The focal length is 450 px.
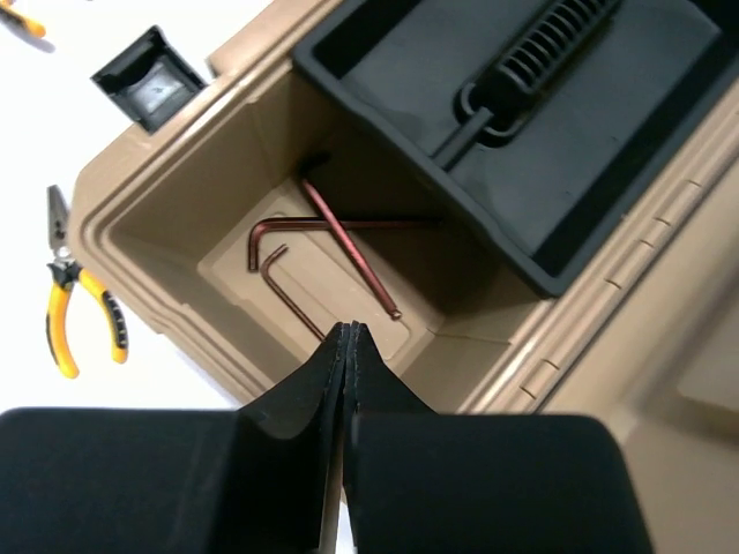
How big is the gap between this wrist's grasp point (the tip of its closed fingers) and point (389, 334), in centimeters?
26.0

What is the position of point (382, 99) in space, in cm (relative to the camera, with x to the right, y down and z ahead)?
(0.9, -12.2, 29.8)

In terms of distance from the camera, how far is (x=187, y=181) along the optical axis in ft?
0.866

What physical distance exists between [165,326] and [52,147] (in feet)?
0.914

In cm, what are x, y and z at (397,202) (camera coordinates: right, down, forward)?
(2.6, -7.5, 41.7)

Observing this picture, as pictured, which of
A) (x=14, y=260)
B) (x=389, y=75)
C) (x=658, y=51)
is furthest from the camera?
(x=14, y=260)

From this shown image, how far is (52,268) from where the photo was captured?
0.375m

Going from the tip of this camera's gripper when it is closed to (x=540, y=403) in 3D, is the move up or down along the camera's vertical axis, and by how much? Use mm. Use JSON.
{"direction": "down", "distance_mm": 46}

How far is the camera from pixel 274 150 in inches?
13.07

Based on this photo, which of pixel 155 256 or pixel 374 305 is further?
pixel 374 305

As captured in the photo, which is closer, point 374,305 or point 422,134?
point 422,134

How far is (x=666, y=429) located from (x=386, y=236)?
0.871 ft

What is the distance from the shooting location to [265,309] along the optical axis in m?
0.395

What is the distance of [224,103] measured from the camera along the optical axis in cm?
24.1

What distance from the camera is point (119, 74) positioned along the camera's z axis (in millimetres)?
258

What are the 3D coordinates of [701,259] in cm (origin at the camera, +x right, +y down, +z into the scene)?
(18.0, -1.3, 24.3)

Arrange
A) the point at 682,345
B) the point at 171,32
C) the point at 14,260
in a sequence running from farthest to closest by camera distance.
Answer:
the point at 171,32
the point at 14,260
the point at 682,345

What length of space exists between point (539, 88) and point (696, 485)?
0.706 feet

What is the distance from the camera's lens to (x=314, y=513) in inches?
2.50

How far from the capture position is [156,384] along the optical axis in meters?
0.382

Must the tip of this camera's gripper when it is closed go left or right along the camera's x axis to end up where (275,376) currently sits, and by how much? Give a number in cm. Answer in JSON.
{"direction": "left", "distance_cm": 4.7}

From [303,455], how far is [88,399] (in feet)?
1.331

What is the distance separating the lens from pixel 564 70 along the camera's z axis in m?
0.278

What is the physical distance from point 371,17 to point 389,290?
218 millimetres

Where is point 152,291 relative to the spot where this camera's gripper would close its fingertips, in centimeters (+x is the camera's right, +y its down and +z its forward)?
(-10.6, -1.3, 8.3)

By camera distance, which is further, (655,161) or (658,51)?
(658,51)

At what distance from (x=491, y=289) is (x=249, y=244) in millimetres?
207
